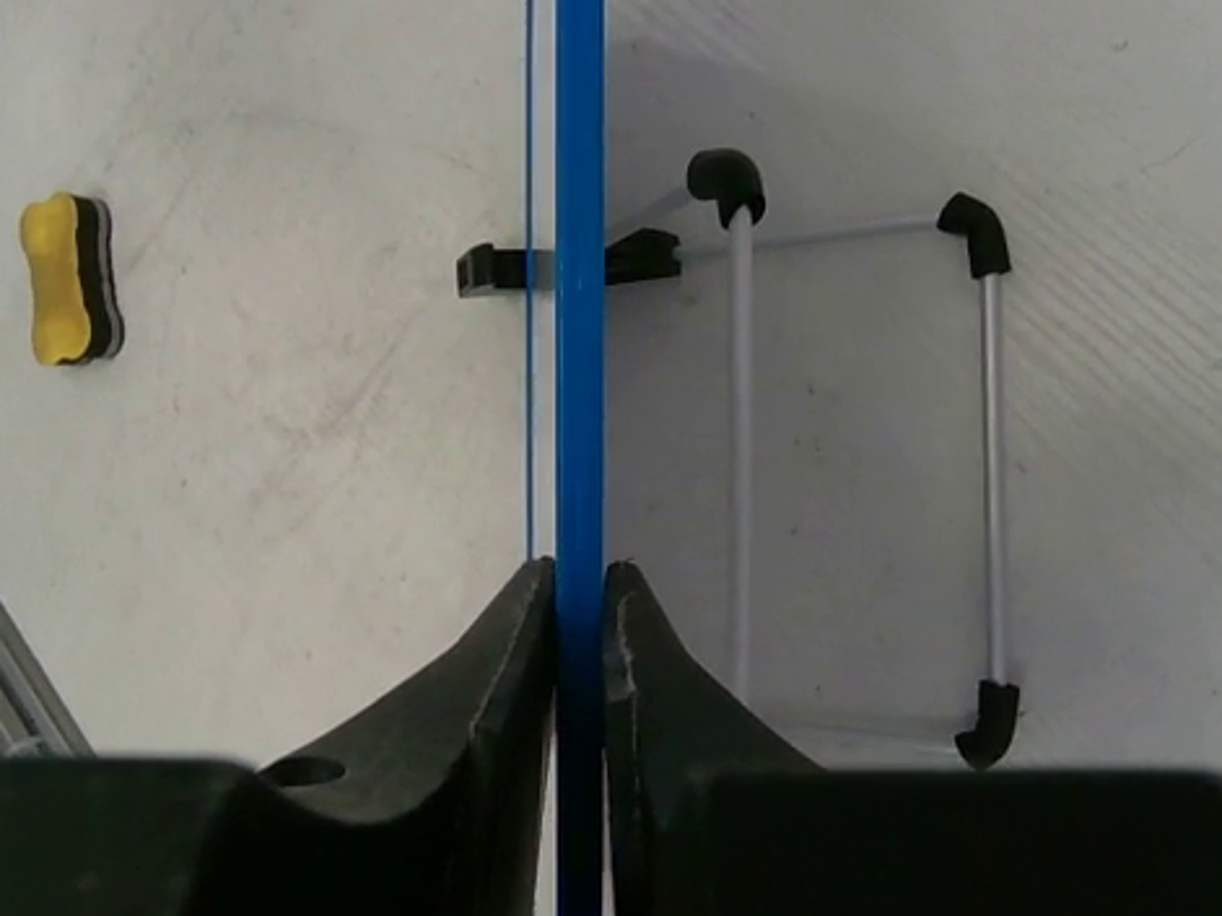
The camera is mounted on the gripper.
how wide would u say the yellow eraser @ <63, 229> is 3.5 centimetres.
